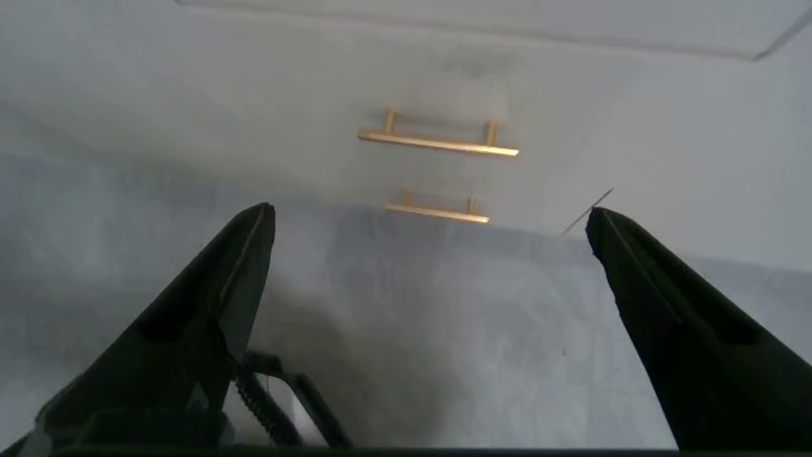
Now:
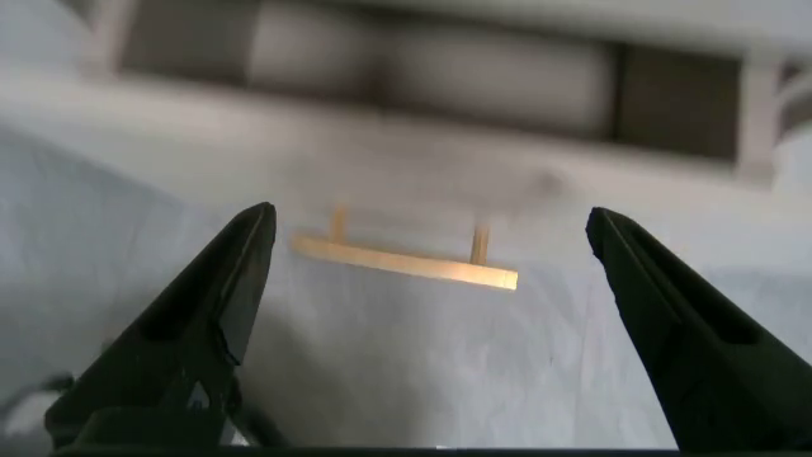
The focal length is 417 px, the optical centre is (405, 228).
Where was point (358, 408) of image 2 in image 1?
[387, 397]
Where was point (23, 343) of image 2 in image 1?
[100, 334]
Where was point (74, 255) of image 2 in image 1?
[146, 260]
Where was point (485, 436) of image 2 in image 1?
[504, 425]
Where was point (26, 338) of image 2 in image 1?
[103, 330]
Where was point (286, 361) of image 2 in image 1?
[322, 352]
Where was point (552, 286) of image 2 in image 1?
[562, 285]
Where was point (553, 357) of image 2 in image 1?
[566, 351]
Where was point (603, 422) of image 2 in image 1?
[616, 413]
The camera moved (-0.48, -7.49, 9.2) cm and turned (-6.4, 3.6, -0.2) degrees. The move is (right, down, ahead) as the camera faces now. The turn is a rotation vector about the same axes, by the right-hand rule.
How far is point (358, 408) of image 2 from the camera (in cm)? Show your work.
Same point in image 1: (387, 397)
Lens distortion: small
Corrected for the turn = (387, 397) rotated by (6.4, -3.6, 0.2) degrees = (361, 345)
Parallax in y = 345 - 408 = -63 px
Pixels from centre = 345 - 228 = 117 px
Depth = (focal length · move down - pixels from centre · move ahead) / parallax = (417 · (-7.49) - 117 · 9.2) / (-63) = (-3123.33 - 1076.4) / (-63) = -4199.73 / (-63) = 66.7 cm
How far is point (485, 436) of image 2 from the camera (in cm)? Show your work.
Same point in image 1: (504, 425)
Lens distortion: small
Corrected for the turn = (504, 425) rotated by (6.4, -3.6, 0.2) degrees = (472, 369)
Parallax in y = 369 - 436 = -67 px
Pixels from centre = 369 - 228 = 141 px
Depth = (focal length · move down - pixels from centre · move ahead) / parallax = (417 · (-7.49) - 141 · 9.2) / (-67) = (-3123.33 - 1297.2) / (-67) = -4420.53 / (-67) = 66.0 cm
